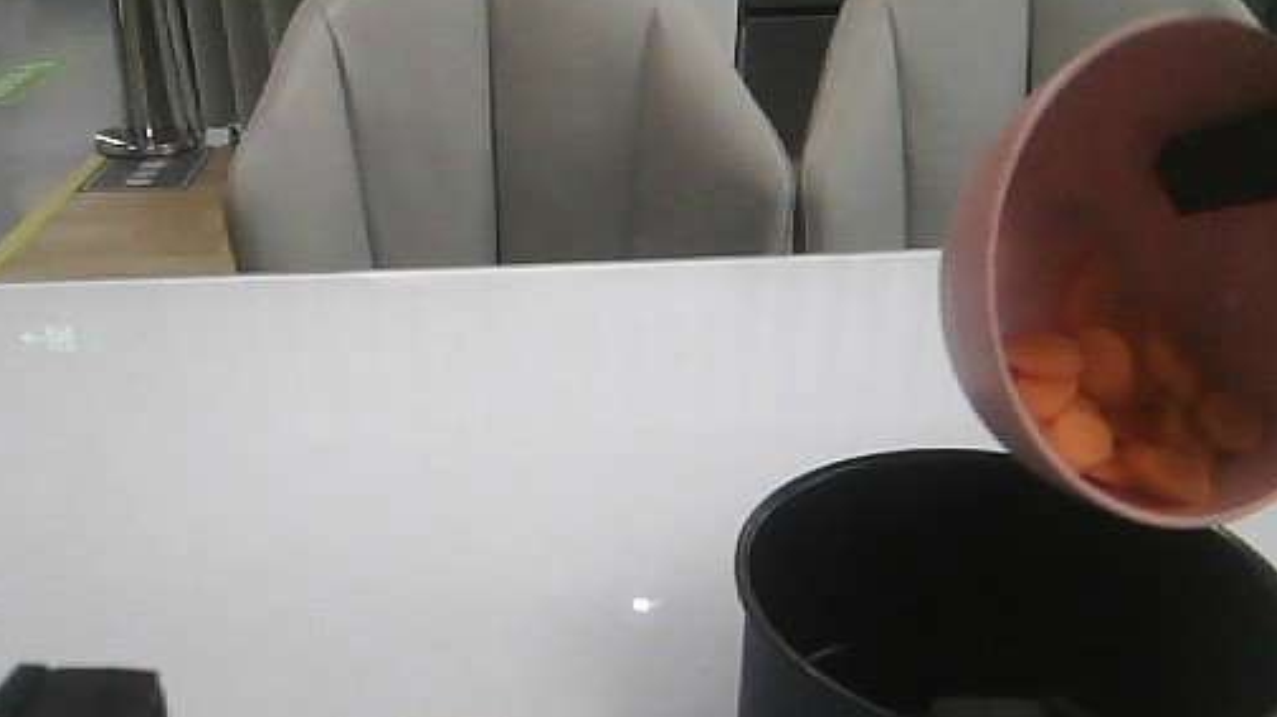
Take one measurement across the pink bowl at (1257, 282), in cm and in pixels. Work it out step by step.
True size: about 13.0 cm
Opposite edges: (1152, 21), (1152, 523)
Apparent size = 523 - 21 = 502 px
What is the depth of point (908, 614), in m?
0.50
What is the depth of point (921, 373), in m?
0.74
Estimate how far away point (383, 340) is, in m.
0.79
